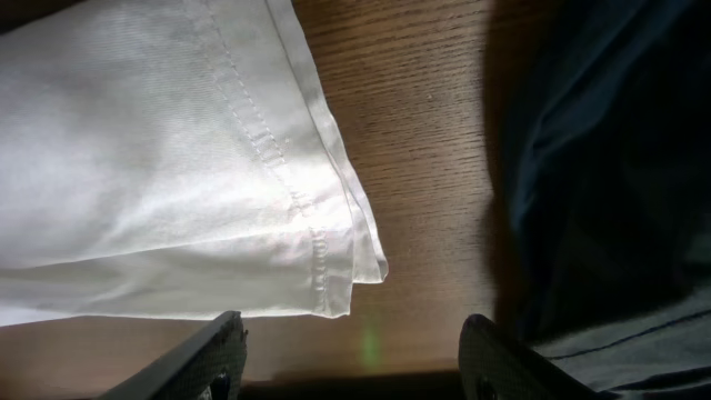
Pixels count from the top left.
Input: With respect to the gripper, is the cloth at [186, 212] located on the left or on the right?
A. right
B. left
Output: B.
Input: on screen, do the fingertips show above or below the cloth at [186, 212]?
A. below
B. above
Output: A.
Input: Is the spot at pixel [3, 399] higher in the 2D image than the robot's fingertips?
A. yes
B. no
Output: B.
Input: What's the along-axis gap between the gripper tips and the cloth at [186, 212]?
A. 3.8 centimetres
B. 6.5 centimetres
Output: B.
